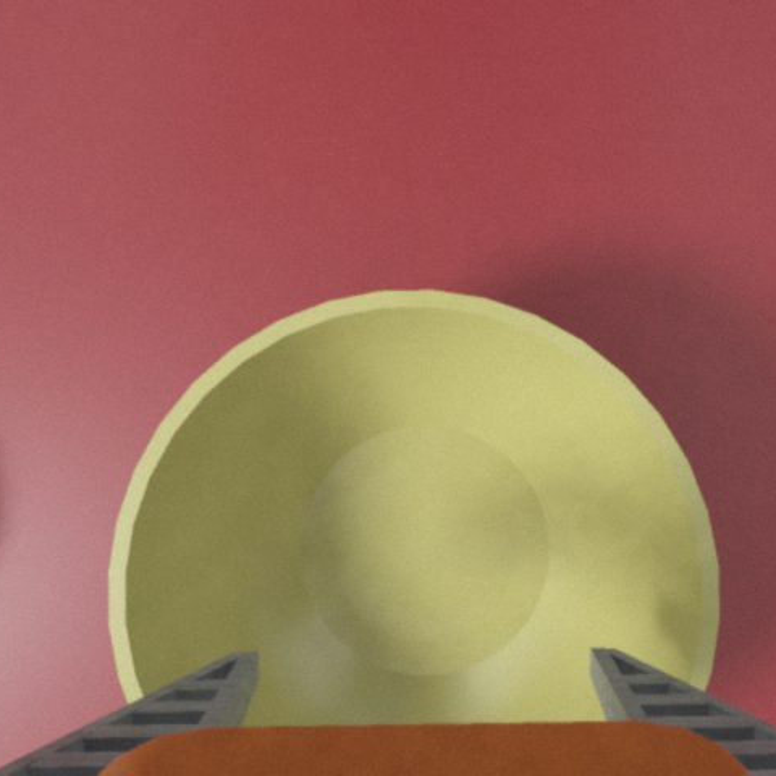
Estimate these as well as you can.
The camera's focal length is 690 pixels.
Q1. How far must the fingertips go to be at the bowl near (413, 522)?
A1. 42 mm.

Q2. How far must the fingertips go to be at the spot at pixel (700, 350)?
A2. 96 mm.

